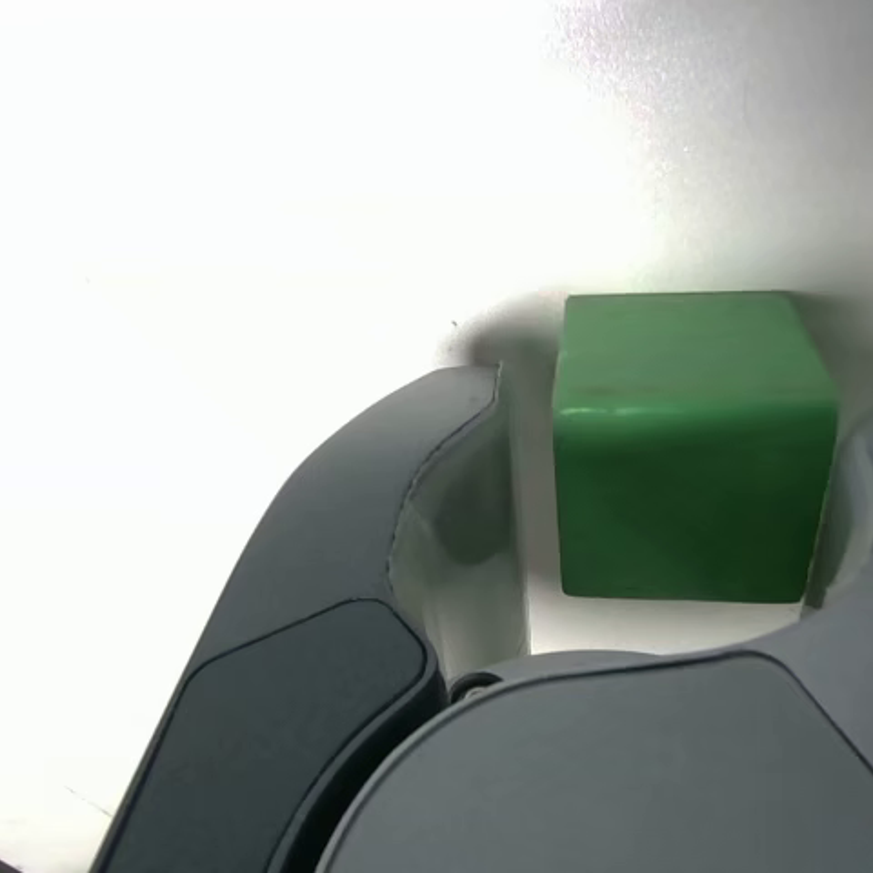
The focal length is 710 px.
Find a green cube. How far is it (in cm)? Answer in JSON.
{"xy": [697, 399], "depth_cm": 9.8}
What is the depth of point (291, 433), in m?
0.162
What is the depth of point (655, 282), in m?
0.130
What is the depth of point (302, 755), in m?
0.061
